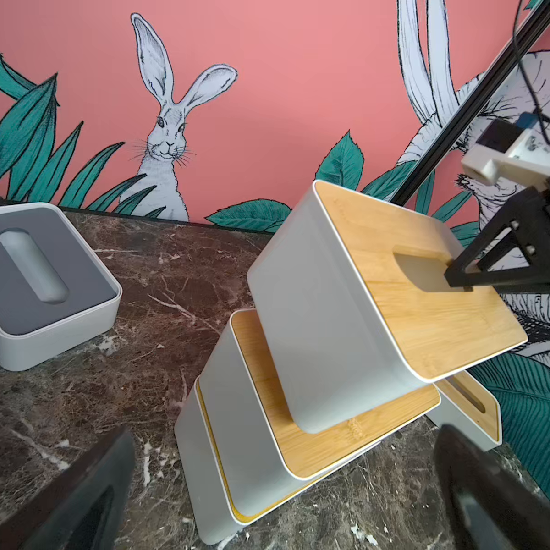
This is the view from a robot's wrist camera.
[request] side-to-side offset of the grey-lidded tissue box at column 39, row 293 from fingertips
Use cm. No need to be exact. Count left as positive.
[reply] 27
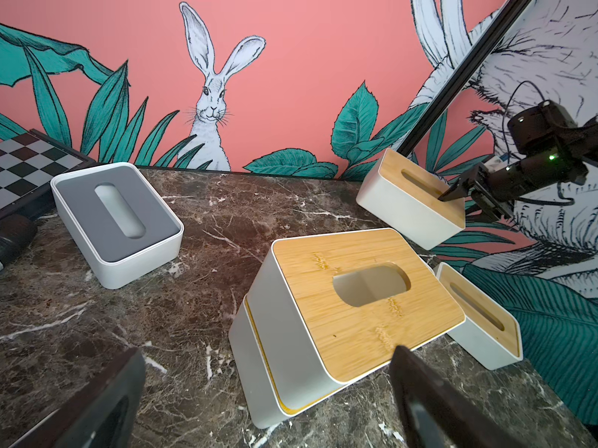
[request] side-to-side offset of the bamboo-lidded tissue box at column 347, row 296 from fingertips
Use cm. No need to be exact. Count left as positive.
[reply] -8
